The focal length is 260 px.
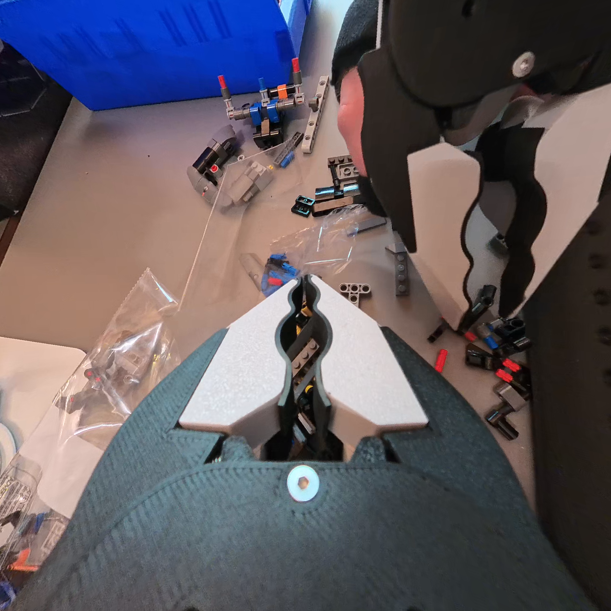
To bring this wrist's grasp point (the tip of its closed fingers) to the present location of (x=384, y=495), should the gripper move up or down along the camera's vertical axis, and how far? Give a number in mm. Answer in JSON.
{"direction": "down", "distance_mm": 51}

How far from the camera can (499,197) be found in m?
0.127

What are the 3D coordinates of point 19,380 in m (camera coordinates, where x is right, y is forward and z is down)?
(-0.266, 0.238, 0.070)

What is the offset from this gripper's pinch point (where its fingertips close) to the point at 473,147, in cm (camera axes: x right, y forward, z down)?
(12.7, 4.3, -10.4)

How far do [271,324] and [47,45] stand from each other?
386 mm

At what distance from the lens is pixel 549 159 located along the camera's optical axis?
93 mm

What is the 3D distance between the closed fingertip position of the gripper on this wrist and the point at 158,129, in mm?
287

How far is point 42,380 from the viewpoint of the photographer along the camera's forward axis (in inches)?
9.17

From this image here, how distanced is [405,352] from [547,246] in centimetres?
8.6

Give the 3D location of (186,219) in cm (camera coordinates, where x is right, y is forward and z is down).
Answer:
(-11.6, 25.1, -8.4)

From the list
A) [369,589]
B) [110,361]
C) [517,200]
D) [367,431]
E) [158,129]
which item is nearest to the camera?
[369,589]

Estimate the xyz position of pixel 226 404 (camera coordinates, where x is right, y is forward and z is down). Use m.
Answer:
(-0.021, 0.068, 0.026)

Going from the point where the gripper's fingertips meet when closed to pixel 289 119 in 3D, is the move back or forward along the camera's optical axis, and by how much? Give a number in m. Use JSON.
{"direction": "forward", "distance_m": 0.105}

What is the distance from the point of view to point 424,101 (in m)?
0.083

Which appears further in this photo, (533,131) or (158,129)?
(158,129)

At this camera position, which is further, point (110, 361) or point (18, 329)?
point (18, 329)

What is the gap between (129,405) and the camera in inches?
7.35

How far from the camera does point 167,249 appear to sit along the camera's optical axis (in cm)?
24.6

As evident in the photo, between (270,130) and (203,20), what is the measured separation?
96 mm

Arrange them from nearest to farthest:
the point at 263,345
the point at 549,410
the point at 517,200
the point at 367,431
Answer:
the point at 367,431, the point at 263,345, the point at 517,200, the point at 549,410

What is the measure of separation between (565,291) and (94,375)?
0.307 m

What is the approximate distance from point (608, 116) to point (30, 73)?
526 mm

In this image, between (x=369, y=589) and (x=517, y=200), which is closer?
(x=369, y=589)

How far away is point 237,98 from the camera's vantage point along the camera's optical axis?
0.280m

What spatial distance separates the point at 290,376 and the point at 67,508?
0.197 metres

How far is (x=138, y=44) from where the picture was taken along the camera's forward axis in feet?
0.784

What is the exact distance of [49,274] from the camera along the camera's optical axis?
27.0 cm
